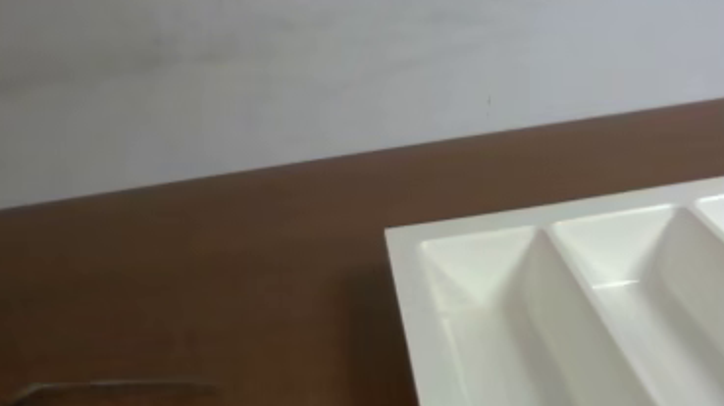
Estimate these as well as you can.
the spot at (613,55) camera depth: 605mm
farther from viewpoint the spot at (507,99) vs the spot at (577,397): the spot at (507,99)
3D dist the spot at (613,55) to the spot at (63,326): 525mm
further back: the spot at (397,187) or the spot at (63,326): the spot at (397,187)
